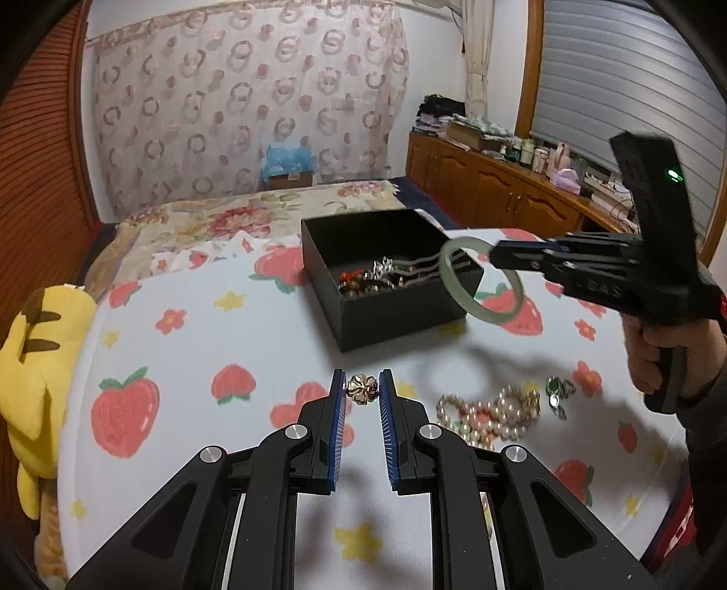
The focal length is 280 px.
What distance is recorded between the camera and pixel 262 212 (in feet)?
3.468

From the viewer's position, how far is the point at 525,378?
20.9 cm

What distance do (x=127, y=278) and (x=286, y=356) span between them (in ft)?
2.534

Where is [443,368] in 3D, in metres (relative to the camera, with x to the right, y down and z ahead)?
(0.064, 0.048, 0.214)

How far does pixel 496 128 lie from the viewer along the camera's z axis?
135.2 cm

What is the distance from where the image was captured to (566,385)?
202mm

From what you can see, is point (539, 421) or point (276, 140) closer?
point (539, 421)

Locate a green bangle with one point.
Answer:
[482, 282]

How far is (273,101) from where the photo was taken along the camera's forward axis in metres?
1.443

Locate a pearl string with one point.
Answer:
[491, 415]

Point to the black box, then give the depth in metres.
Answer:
(386, 297), 0.193 metres

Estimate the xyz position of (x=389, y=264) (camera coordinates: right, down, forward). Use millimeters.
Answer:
(26, -43, 271)

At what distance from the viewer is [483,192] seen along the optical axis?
1.476 metres

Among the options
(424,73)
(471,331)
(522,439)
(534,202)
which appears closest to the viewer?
(522,439)

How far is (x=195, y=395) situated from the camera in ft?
0.577

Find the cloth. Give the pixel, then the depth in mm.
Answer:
(255, 345), 217 mm

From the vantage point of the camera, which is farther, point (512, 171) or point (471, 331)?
point (512, 171)

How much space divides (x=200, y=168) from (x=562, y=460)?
2176mm

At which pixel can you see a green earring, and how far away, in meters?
(557, 393), 0.196 meters

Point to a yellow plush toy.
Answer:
(41,359)

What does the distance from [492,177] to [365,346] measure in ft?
5.224

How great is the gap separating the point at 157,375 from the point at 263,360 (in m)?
0.097

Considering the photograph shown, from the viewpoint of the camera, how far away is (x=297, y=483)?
0.064m
